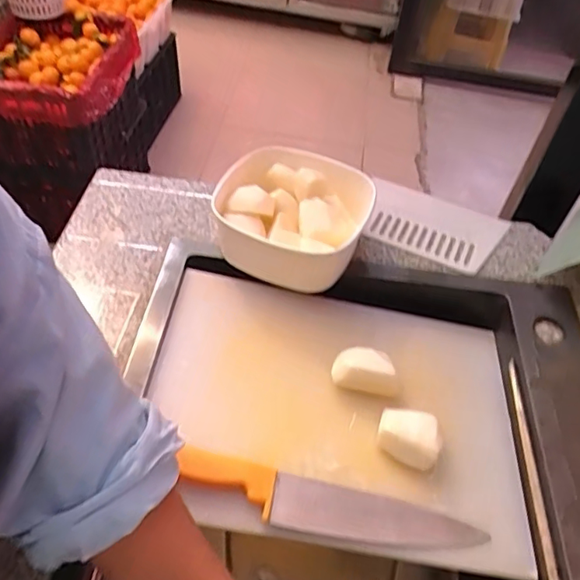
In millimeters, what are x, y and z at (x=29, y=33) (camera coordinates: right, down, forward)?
(-650, -640, 1361)

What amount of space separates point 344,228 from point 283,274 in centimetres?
8.6

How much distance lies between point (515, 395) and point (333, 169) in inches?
11.59

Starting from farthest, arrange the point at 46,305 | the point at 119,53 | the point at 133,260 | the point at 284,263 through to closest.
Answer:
the point at 119,53 > the point at 133,260 > the point at 284,263 > the point at 46,305

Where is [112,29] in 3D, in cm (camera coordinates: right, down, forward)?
(-44.7, -65.4, 137.5)

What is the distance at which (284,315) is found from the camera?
1.851 ft

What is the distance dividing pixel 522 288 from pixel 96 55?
1.17 m

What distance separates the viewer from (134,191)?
66.6 cm

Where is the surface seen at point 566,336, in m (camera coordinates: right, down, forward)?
(0.283, 0.047, 0.559)

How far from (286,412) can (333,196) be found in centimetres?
24.4

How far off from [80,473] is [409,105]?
6.072 feet

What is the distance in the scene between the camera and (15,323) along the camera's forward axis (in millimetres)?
270

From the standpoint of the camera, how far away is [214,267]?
1.983 ft

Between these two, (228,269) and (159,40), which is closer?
(228,269)

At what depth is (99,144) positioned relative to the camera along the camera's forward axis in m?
1.35

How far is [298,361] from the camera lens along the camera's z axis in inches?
20.97

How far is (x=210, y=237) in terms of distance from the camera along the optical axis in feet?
2.03

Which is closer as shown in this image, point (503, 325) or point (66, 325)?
point (66, 325)

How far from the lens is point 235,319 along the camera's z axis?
565 mm

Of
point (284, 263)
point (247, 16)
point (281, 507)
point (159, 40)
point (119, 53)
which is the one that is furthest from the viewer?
point (247, 16)

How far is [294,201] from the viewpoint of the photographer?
0.60 metres

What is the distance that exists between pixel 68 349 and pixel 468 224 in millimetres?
496

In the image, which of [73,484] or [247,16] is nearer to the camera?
[73,484]
